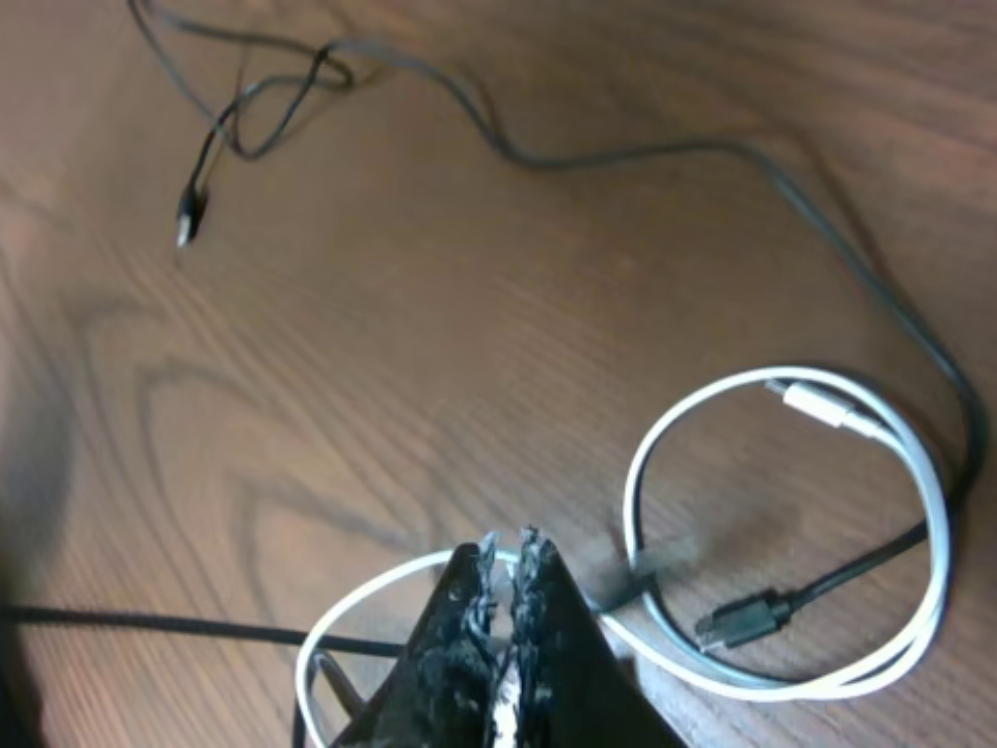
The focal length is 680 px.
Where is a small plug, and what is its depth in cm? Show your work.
Position in the image: (740, 622)
Edge pixels: (699, 638), (788, 604)
Apparent size = √((788 − 699)² + (638 − 604)²) = 95 px
Physical size ≈ 2.6 cm
Depth = focal length × physical size / apparent size = 680 × 2.6 / 95 = 18.6 cm
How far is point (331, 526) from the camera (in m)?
0.270
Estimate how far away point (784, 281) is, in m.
0.208
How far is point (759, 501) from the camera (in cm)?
19.4
